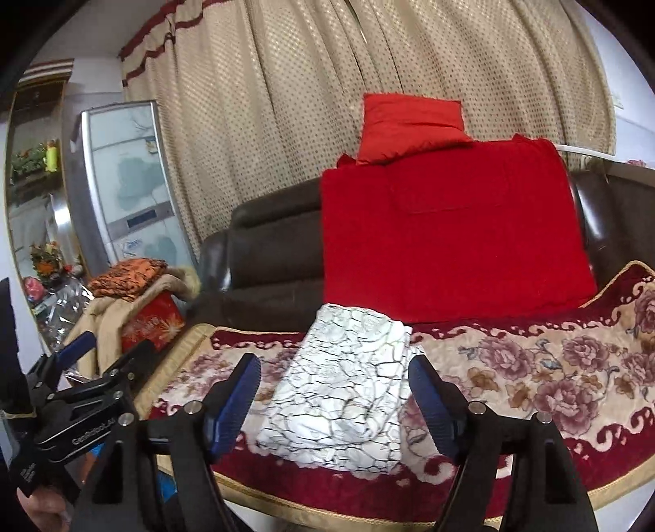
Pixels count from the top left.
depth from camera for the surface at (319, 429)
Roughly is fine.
289 mm
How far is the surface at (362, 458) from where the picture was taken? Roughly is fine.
291 mm
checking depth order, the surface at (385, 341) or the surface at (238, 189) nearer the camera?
The surface at (385, 341)
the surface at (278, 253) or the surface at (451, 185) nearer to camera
The surface at (451, 185)
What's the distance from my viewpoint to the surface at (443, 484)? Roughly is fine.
232 mm
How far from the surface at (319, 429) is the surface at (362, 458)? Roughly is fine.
79 mm
